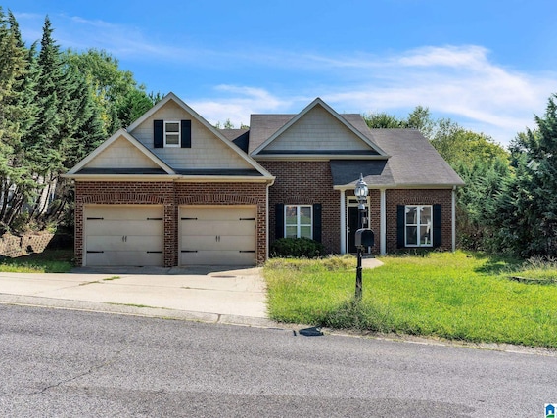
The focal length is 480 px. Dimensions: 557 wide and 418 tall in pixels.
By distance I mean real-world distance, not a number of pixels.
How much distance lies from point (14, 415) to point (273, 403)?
2425 millimetres

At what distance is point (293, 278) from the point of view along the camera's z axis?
42.6 feet

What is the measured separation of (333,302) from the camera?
9236 millimetres

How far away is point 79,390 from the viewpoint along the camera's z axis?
16.2ft

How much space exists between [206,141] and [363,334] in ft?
37.2

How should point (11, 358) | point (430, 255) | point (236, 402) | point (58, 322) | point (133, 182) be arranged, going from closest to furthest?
point (236, 402) < point (11, 358) < point (58, 322) < point (133, 182) < point (430, 255)

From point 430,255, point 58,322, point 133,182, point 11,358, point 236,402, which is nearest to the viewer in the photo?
point 236,402

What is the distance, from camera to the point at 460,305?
986 cm

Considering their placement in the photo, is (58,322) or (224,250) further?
(224,250)

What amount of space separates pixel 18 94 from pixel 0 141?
7.66ft

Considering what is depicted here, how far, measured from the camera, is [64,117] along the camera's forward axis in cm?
2553

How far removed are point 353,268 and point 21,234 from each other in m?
19.3

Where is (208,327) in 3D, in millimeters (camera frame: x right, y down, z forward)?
(-1171, 1966, 7883)

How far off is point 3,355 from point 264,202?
11.8m

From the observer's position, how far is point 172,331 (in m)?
7.49

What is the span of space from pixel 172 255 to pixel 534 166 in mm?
14179

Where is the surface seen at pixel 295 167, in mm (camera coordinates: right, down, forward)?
(726, -1803, 20896)

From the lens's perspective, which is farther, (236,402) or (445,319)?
(445,319)

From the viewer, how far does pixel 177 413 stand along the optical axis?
4519 millimetres

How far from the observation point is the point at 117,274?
47.6 feet

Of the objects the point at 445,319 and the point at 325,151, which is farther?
the point at 325,151

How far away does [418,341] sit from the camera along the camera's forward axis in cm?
765

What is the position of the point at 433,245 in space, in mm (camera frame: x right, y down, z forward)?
(6876, 1610, 21342)
